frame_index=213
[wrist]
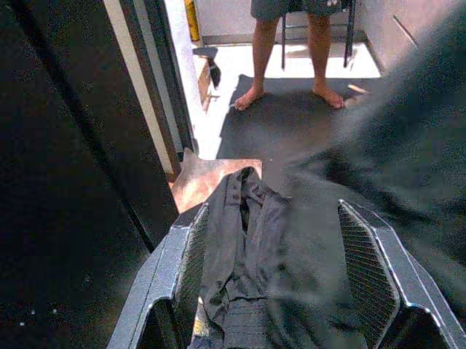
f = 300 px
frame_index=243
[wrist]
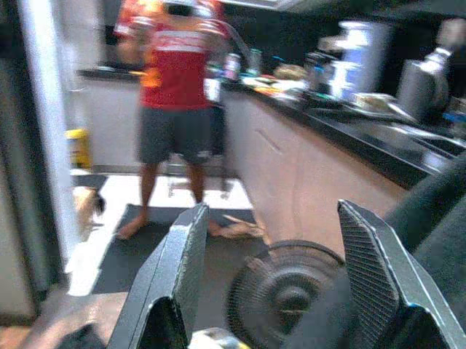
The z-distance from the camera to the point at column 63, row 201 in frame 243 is 111.7 cm.
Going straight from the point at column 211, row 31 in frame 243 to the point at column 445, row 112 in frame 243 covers 98.4 cm.
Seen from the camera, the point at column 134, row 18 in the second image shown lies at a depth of 128.6 cm.
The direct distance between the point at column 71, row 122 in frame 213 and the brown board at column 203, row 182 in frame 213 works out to 90.1 cm.
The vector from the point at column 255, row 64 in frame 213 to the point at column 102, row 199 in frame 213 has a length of 131.0 cm.
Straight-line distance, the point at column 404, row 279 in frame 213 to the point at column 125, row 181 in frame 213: 28.4 cm.
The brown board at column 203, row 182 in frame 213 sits 112.4 cm from the camera.
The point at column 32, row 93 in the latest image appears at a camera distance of 90.7 cm.
